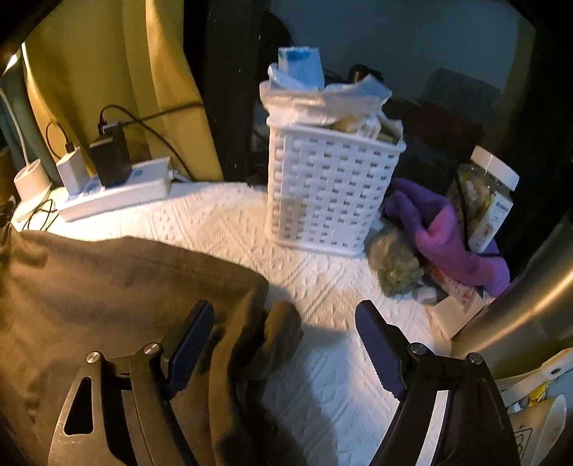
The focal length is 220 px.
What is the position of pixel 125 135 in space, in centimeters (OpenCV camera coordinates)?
(-22.2, -15.4, 21.9)

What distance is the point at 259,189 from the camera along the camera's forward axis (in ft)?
0.873

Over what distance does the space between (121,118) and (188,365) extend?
0.898 feet

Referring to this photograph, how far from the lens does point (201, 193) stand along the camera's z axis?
255 millimetres

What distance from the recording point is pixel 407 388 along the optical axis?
2.10 inches

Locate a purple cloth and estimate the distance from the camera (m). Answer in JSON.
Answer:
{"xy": [448, 237], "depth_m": 0.148}

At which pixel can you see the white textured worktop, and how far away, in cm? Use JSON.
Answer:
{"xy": [322, 287], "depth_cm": 18.2}

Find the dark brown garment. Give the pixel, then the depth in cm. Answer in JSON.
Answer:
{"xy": [118, 287], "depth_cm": 14.9}

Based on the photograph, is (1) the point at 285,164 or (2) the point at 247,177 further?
(2) the point at 247,177

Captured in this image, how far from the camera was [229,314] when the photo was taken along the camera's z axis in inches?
5.95

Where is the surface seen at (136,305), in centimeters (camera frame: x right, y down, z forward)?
(-11.9, 4.8, 14.4)

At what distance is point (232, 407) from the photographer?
0.325ft

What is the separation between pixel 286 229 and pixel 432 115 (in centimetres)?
34.8

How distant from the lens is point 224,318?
0.488ft

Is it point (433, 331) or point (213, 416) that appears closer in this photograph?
point (213, 416)

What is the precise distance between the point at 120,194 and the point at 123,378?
24.7 centimetres

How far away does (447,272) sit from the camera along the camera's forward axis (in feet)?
0.556

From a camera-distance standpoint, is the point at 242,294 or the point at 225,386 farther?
the point at 242,294

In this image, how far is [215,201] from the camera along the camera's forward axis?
24.7 cm

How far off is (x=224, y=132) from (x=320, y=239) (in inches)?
6.23

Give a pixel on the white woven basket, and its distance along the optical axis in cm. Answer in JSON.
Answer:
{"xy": [330, 194], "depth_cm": 16.0}
